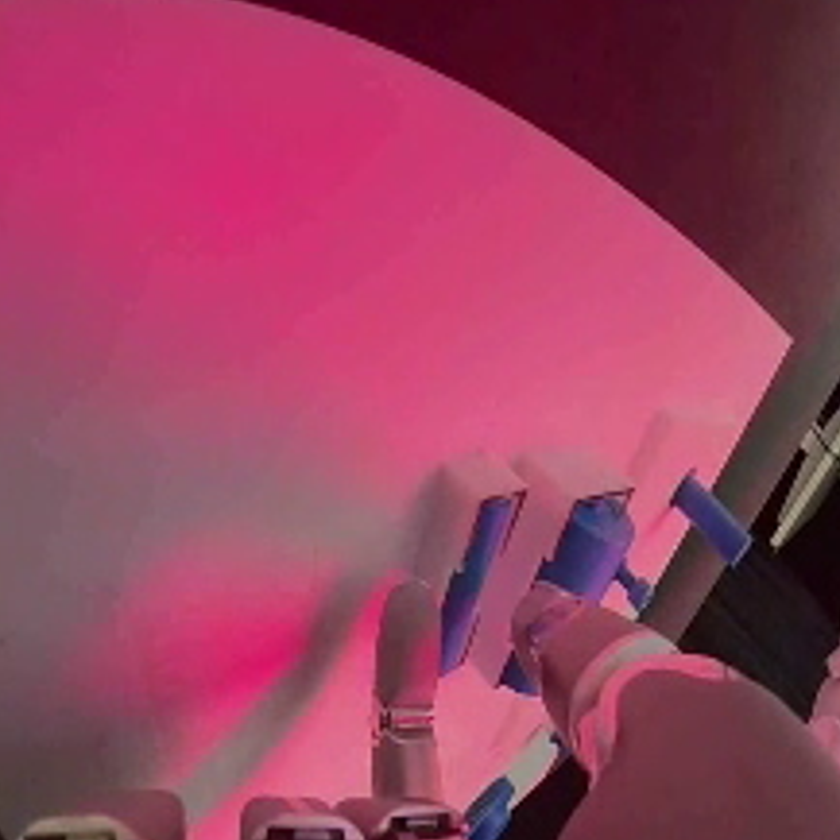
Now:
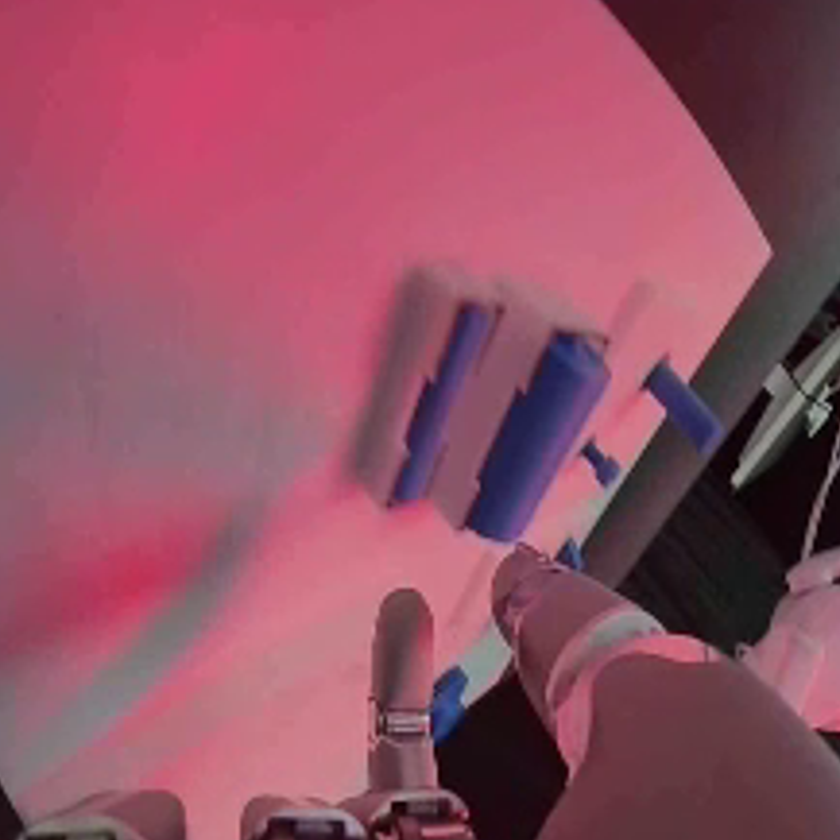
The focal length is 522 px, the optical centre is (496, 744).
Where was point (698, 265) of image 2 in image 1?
[716, 379]
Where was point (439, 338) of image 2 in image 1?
[464, 534]
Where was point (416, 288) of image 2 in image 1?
[440, 487]
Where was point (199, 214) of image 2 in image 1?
[230, 481]
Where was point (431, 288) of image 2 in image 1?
[453, 490]
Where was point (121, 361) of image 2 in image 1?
[174, 614]
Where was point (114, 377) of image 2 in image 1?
[168, 628]
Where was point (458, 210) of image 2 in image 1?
[474, 410]
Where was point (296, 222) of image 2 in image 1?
[321, 464]
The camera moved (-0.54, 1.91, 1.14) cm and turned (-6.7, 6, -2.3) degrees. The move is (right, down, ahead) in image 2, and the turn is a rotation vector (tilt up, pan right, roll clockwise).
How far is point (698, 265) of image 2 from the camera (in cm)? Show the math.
Match in image 1: (716, 379)
Lens distortion: too large to triangulate
Depth ≈ 19.2 cm
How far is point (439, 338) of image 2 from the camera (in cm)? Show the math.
Match in image 1: (464, 534)
Lens distortion: too large to triangulate
Depth ≈ 10.7 cm
